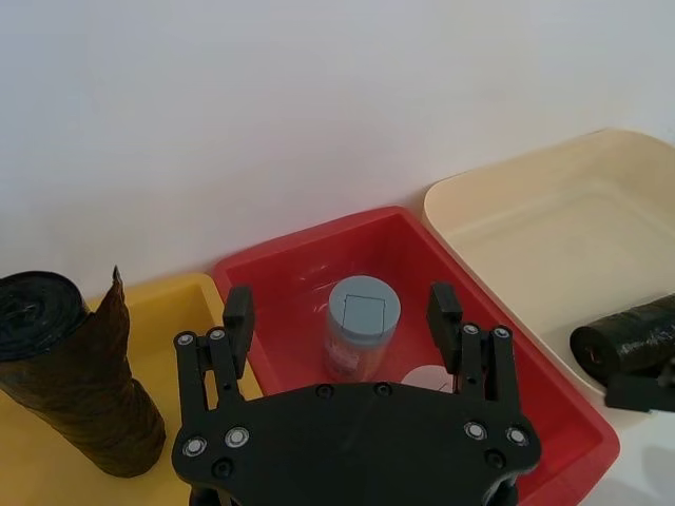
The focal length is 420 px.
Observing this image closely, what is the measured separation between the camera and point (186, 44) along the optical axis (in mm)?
215

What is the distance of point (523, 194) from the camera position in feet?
1.579

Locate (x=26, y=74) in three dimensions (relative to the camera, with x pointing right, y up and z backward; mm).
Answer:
(-144, 85, -190)

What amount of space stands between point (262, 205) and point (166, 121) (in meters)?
0.095

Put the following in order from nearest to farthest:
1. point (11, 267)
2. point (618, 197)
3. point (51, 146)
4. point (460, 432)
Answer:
point (460, 432) < point (51, 146) < point (11, 267) < point (618, 197)

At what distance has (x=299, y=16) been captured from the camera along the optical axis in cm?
23.2

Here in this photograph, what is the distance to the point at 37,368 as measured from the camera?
161 millimetres

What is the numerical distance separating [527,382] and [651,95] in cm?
41.4

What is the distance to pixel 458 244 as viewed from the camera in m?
0.449

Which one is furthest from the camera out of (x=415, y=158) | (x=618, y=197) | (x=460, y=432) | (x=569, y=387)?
(x=618, y=197)

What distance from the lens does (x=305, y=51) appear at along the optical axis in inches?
9.77

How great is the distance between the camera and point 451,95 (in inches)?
13.04

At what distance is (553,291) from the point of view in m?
0.421

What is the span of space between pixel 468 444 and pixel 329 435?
0.033 meters

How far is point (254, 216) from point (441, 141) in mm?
175

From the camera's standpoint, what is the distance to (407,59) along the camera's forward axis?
288mm

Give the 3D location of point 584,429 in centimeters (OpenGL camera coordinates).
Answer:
(15.4, -10.8, -25.8)

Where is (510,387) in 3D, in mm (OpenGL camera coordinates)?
(53, -39, -126)

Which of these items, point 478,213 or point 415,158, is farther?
point 478,213

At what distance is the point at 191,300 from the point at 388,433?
24.7cm

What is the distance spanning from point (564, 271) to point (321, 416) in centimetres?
41.6

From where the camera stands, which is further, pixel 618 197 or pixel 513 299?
pixel 618 197

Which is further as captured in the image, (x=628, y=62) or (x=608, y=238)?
(x=608, y=238)
